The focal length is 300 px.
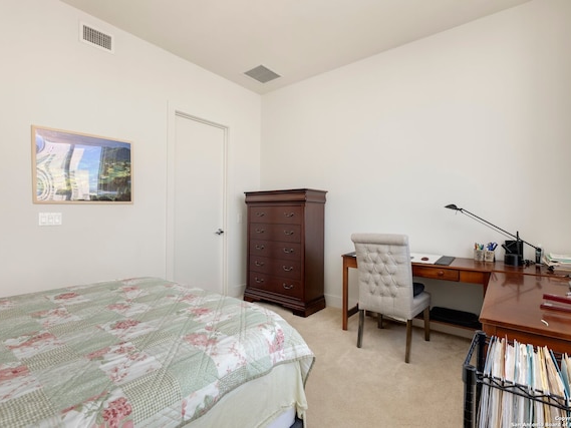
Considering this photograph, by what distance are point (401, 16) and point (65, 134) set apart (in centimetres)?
317

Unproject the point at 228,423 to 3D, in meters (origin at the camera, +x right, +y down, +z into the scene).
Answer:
(-0.21, 0.78, 1.11)

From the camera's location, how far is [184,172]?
3580 mm

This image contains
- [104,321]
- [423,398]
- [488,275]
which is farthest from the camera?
[488,275]

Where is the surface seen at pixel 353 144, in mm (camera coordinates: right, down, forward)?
(809, -829, 3613)

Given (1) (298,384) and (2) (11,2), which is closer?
(1) (298,384)

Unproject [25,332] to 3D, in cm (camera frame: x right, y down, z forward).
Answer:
(-110, 50, 123)

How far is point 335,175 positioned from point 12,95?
10.3ft

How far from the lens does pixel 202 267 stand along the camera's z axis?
3777mm

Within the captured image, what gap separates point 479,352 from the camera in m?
1.01

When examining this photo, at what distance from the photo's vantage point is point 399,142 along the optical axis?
3289 mm

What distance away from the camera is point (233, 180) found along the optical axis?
161 inches

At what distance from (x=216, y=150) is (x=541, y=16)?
346cm

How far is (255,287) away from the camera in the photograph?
390 centimetres

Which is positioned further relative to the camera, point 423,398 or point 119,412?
point 423,398

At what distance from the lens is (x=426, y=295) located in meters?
2.70

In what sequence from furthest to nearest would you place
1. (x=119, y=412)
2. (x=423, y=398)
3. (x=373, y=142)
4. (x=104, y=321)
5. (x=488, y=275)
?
(x=373, y=142) > (x=488, y=275) > (x=423, y=398) > (x=104, y=321) > (x=119, y=412)

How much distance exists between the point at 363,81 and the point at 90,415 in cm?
374

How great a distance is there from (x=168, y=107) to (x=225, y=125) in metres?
0.84

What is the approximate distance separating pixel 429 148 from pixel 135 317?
118 inches

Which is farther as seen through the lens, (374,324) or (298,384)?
(374,324)

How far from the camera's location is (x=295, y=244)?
3486 millimetres

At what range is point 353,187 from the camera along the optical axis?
362cm
